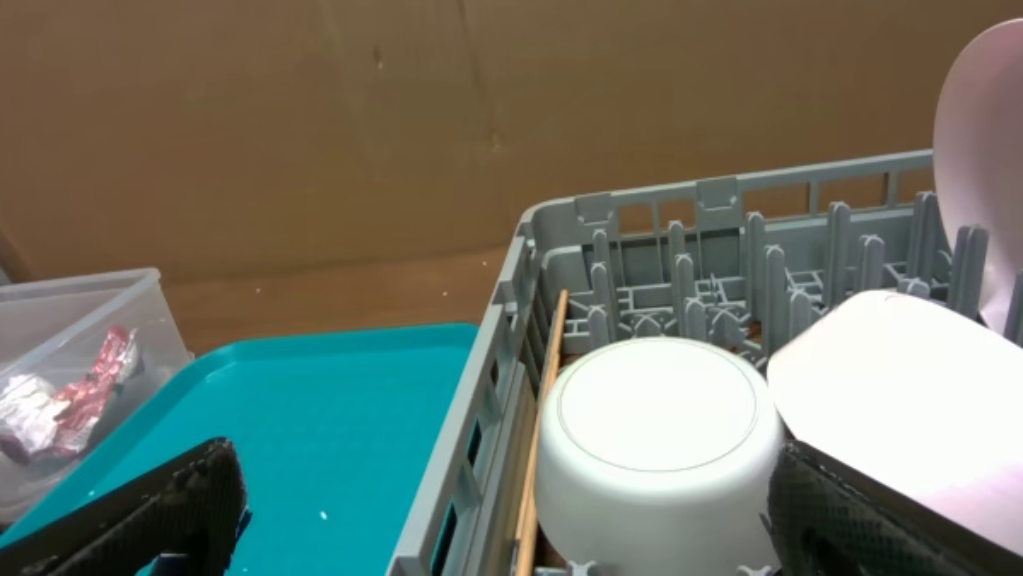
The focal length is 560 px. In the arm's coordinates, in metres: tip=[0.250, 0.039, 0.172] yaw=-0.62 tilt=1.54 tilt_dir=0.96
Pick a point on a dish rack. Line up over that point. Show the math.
Dish rack: pixel (800, 267)
Going straight down, the gripper lands: below the picture
Gap right in the picture ≈ 0.198 m
Gap up in the picture ≈ 0.312 m
Picture right, in the arm's axes = (cos(yaw), sin(yaw)) = (cos(-0.62), sin(-0.62)) = (0.814, -0.581)
Picture up, in the arm's axes = (-sin(yaw), cos(yaw)) = (0.581, 0.814)
Move = gap right × picture right + gap up × picture up = 0.198 × (0.814, -0.581) + 0.312 × (0.581, 0.814) = (0.342, 0.139) m
Target = tip + move = (0.250, 0.039) + (0.342, 0.139) = (0.592, 0.178) m
Distance to move = √(0.342² + 0.139²) = 0.369 m
Lined up before moving (within 0.02 m)? 0.369 ≥ 0.02, so no
